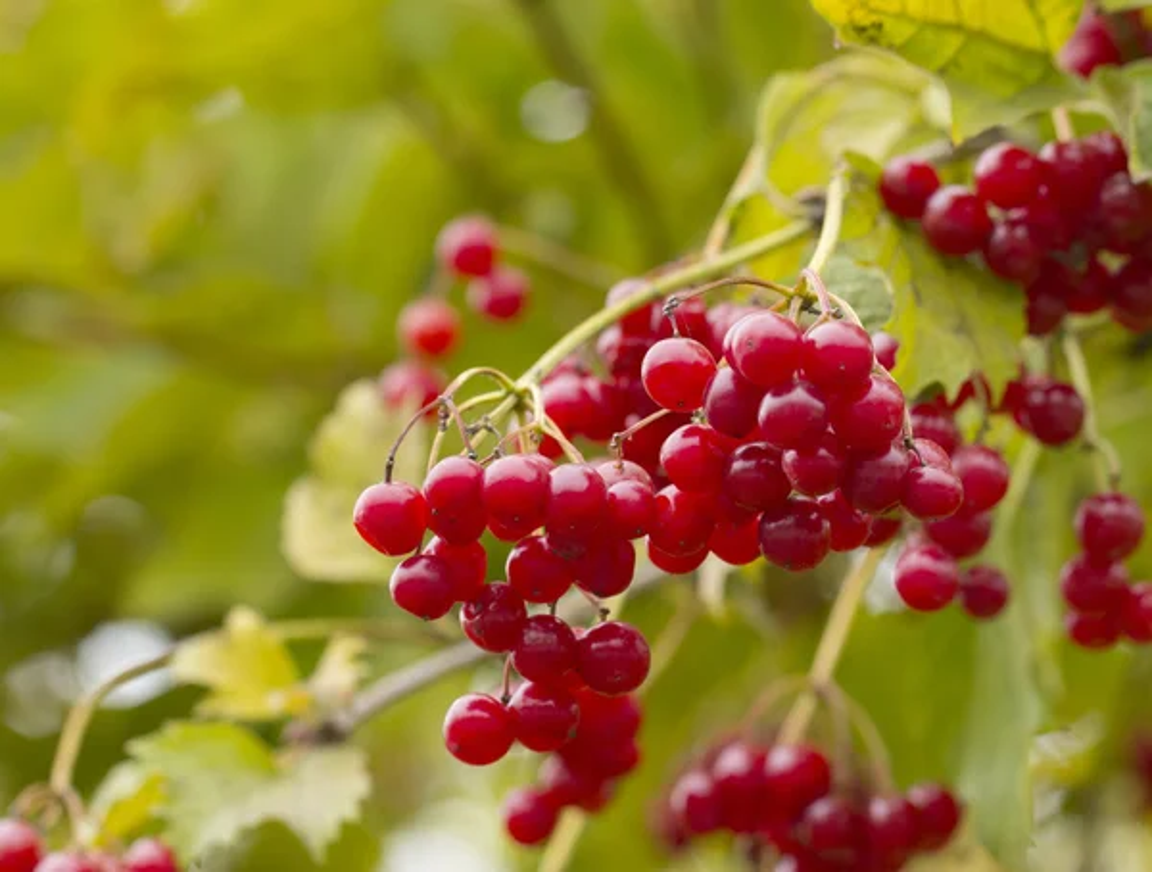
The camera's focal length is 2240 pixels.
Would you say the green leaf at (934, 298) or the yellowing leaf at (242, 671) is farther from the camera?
The yellowing leaf.
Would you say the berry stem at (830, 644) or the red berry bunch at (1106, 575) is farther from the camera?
The berry stem.
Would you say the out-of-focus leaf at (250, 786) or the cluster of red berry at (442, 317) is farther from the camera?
The cluster of red berry.
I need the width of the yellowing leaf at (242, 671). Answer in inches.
0.9 inches.
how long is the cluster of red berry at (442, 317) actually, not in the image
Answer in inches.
1.5 inches.
